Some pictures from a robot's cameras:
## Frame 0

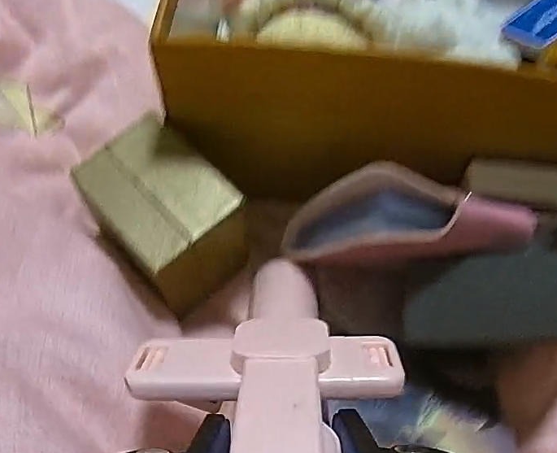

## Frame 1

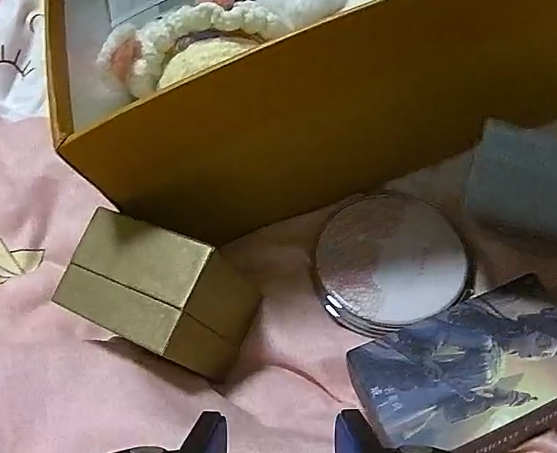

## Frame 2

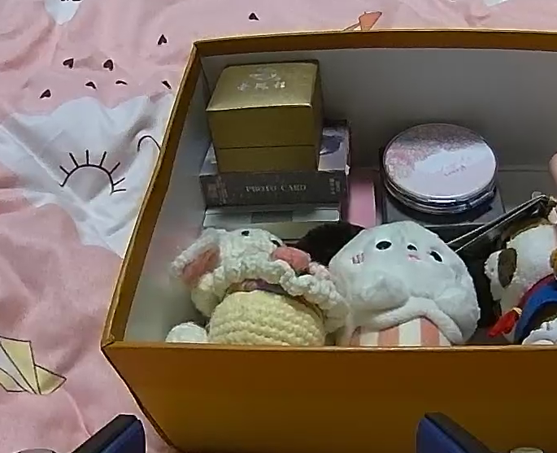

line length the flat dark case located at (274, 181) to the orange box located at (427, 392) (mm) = 166
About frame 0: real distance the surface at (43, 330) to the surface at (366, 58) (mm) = 145
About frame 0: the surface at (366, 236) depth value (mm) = 222
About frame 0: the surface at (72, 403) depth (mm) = 182
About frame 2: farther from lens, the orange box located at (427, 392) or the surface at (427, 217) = surface at (427, 217)
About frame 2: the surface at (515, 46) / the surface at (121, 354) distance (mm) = 276
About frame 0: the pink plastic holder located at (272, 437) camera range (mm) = 118
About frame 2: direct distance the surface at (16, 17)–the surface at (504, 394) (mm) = 646
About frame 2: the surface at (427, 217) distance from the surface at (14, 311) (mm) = 247
